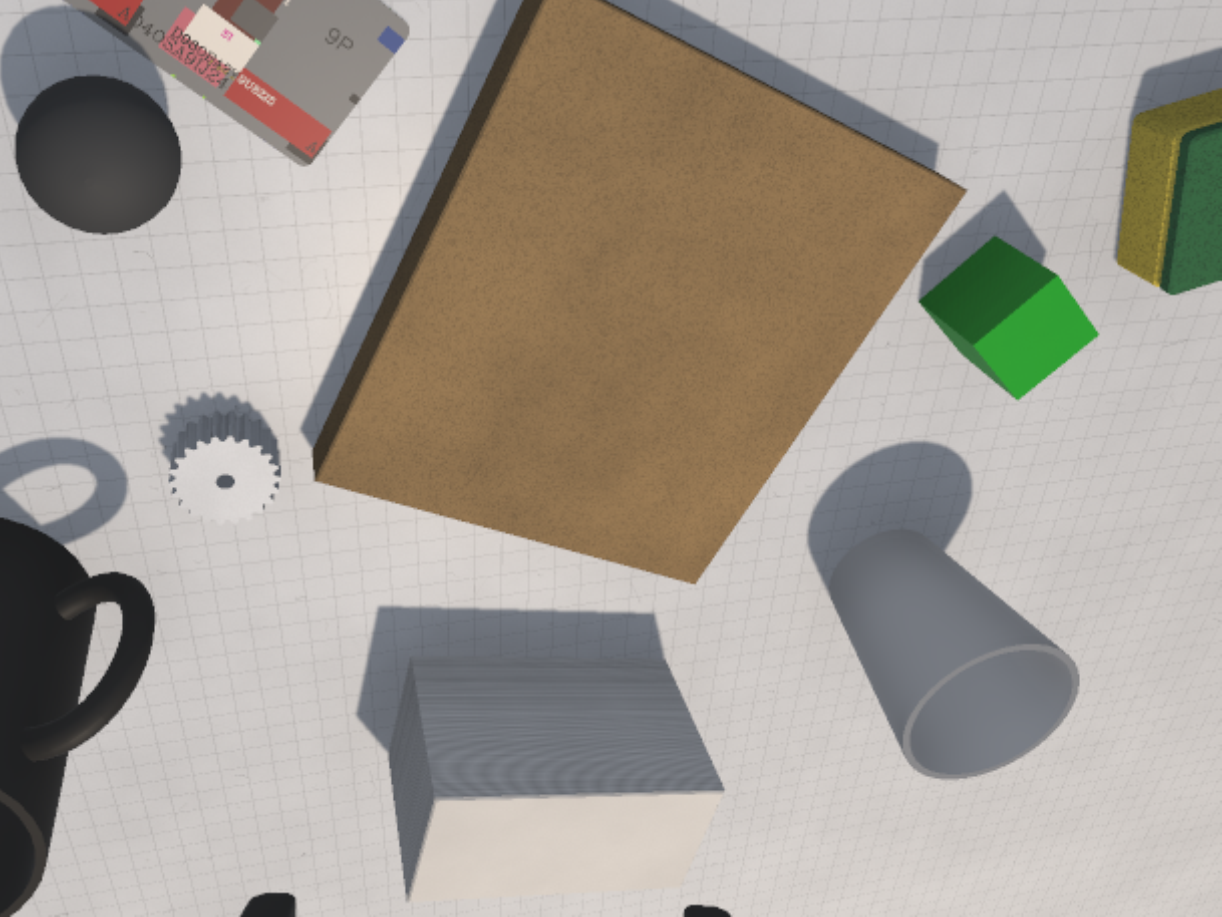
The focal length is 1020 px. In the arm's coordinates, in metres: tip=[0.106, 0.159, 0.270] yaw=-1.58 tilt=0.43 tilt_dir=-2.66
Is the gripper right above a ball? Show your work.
Ball: pixel (97, 155)
Going straight down, the gripper lands at: (360, 265)
Error right in the image ≈ -0.068 m
Error up in the image ≈ 0.053 m
Image right, in the arm's axes = (cos(yaw), sin(yaw)) = (cos(-1.58), sin(-1.58)) = (-0.009, -1.000)
Image up, in the arm's axes = (-sin(yaw), cos(yaw)) = (1.000, -0.009)
Move = error right × image right + error up × image up = -0.068 × (-0.009, -1.000) + 0.053 × (1.000, -0.009) = (0.054, 0.068) m
Goal = tip + move = (0.106, 0.159) + (0.054, 0.068) = (0.160, 0.227) m
Length of the move = √(0.054² + 0.068²) = 0.087 m
Lined up (within 0.02 m)? 0.087 ≥ 0.02, so no
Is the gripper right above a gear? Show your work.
Gear: pixel (225, 468)
Going straight down, the gripper lands at: (360, 265)
Error right in the image ≈ -0.049 m
Error up in the image ≈ -0.064 m
Image right, in the arm's axes = (cos(yaw), sin(yaw)) = (cos(-1.58), sin(-1.58)) = (-0.009, -1.000)
Image up, in the arm's axes = (-sin(yaw), cos(yaw)) = (1.000, -0.009)
Move = error right × image right + error up × image up = -0.049 × (-0.009, -1.000) + (-0.064) × (1.000, -0.009) = (-0.064, 0.050) m
Goal = tip + move = (0.106, 0.159) + (-0.064, 0.050) = (0.042, 0.209) m
Length of the move = √((-0.064)² + 0.050²) = 0.081 m
Lined up (within 0.02 m)? 0.081 ≥ 0.02, so no
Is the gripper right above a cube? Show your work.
Cube: pixel (1010, 316)
Going straight down, the gripper lands at: (360, 265)
Error right in the image ≈ 0.220 m
Error up in the image ≈ -0.018 m
Image right, in the arm's axes = (cos(yaw), sin(yaw)) = (cos(-1.58), sin(-1.58)) = (-0.009, -1.000)
Image up, in the arm's axes = (-sin(yaw), cos(yaw)) = (1.000, -0.009)
Move = error right × image right + error up × image up = 0.220 × (-0.009, -1.000) + (-0.018) × (1.000, -0.009) = (-0.020, -0.220) m
Goal = tip + move = (0.106, 0.159) + (-0.020, -0.220) = (0.086, -0.061) m
Length of the move = √((-0.020)² + (-0.220)²) = 0.221 m
Lined up (within 0.02 m)? 0.221 ≥ 0.02, so no
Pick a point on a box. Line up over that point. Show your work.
Box: pixel (623, 293)
Going straight down, the gripper lands at: (360, 265)
Error right in the image ≈ 0.084 m
Error up in the image ≈ -0.007 m
Image right, in the arm's axes = (cos(yaw), sin(yaw)) = (cos(-1.58), sin(-1.58)) = (-0.009, -1.000)
Image up, in the arm's axes = (-sin(yaw), cos(yaw)) = (1.000, -0.009)
Move = error right × image right + error up × image up = 0.084 × (-0.009, -1.000) + (-0.007) × (1.000, -0.009) = (-0.008, -0.084) m
Goal = tip + move = (0.106, 0.159) + (-0.008, -0.084) = (0.098, 0.075) m
Length of the move = √((-0.008)² + (-0.084)²) = 0.084 m
Lined up to begin with (within 0.02 m)? 0.084 ≥ 0.02, so no
